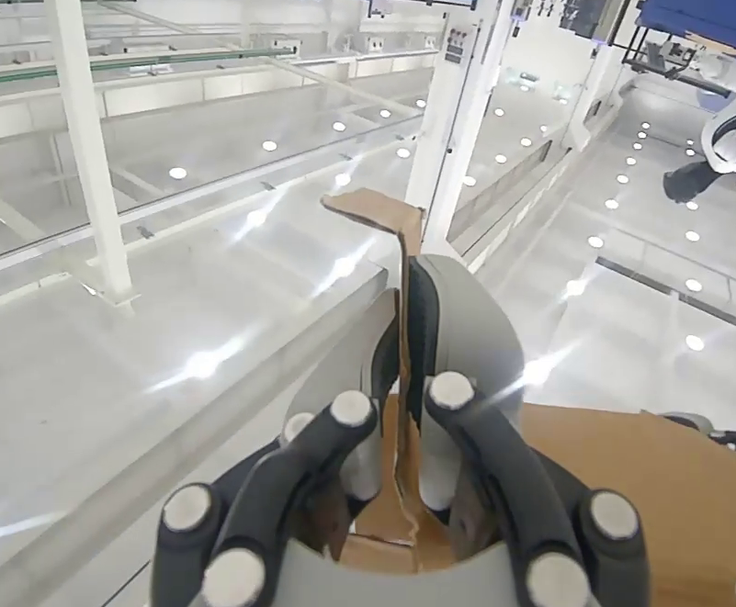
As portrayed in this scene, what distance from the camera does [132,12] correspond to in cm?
398.6

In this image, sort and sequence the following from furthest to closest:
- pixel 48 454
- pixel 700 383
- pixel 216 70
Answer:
pixel 216 70 → pixel 700 383 → pixel 48 454

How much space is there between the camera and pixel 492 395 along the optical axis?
9.3cm

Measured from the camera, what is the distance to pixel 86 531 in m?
3.574

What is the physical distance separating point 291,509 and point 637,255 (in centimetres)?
666.5

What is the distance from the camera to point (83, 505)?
11.695 ft

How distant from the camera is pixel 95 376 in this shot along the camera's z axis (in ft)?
13.134

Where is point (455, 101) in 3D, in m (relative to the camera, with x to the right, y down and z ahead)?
(1.038, -2.290, 4.762)

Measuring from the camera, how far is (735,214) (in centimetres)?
569.1

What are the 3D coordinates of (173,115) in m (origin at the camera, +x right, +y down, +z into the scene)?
(-2.362, -2.347, 5.347)

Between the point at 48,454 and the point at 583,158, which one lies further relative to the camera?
the point at 583,158

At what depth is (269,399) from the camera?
476.8 cm

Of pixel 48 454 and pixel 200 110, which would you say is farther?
pixel 200 110

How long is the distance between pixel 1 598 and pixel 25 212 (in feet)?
10.708

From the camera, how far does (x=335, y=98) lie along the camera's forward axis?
6414 mm

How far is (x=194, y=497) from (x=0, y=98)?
5.375m

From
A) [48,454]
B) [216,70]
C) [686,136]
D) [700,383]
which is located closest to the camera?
[48,454]

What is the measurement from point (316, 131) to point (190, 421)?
4306mm

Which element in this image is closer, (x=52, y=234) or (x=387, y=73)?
(x=52, y=234)

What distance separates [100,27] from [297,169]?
104.89 inches

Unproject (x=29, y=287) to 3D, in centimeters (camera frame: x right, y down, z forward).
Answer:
(-314.6, -15.1, 411.6)

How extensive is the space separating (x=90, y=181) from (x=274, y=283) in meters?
2.128

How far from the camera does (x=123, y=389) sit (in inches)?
159.18
